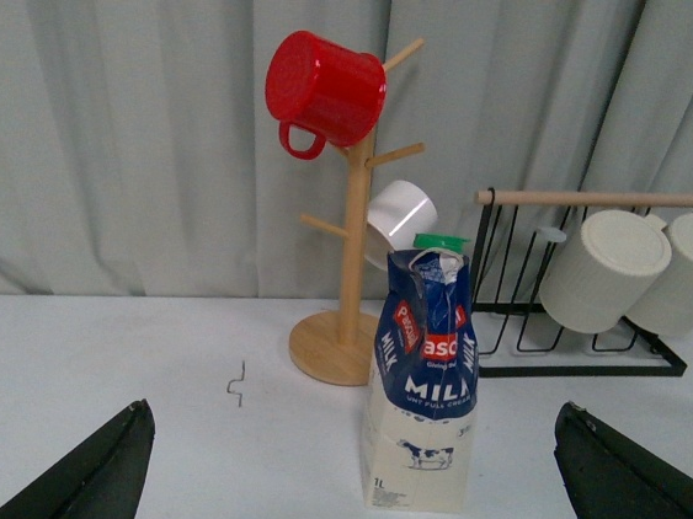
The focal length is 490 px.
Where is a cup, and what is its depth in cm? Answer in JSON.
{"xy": [323, 86], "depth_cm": 35.0}
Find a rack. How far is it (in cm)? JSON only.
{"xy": [523, 335], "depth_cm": 56.6}
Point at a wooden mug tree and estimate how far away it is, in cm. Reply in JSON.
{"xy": [331, 343], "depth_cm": 53.0}
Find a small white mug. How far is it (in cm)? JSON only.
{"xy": [403, 212], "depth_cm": 47.6}
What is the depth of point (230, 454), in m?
0.418
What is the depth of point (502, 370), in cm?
51.0
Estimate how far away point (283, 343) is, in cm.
55.2
